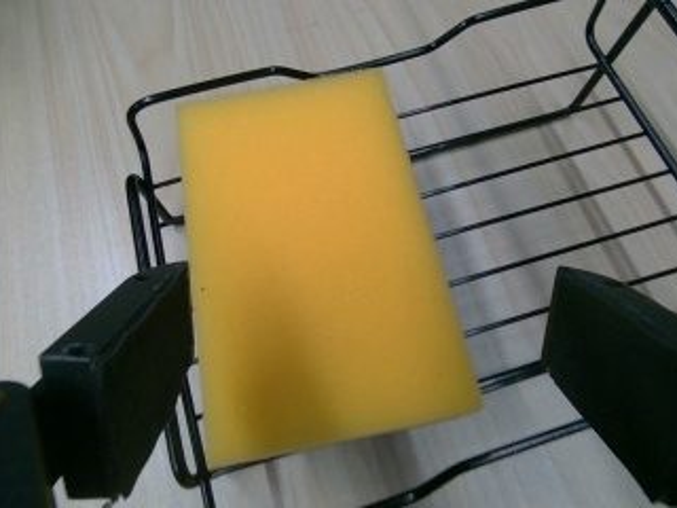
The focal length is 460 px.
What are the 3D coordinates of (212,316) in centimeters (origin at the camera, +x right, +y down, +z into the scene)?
(-3.4, 1.7, 12.4)

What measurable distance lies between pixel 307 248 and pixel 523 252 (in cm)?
11.3

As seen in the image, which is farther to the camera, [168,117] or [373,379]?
[168,117]

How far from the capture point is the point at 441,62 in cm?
23.8

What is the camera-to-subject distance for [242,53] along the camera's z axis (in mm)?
242

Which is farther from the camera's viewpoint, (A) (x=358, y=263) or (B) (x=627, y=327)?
(A) (x=358, y=263)

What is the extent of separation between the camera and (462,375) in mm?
118

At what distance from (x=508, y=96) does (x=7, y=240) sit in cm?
24.9

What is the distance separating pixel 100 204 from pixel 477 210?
173mm

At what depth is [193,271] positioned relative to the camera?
0.129 m

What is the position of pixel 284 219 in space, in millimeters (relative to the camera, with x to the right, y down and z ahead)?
(-16, -10, 135)

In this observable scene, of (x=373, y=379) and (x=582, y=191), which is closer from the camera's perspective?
(x=373, y=379)

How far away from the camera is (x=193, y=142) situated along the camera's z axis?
5.70 inches

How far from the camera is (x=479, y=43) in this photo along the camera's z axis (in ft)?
0.795

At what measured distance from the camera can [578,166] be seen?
0.217m

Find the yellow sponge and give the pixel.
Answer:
(320, 263)

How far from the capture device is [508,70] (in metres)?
0.236

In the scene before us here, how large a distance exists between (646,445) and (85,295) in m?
0.200

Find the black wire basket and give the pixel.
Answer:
(616, 191)
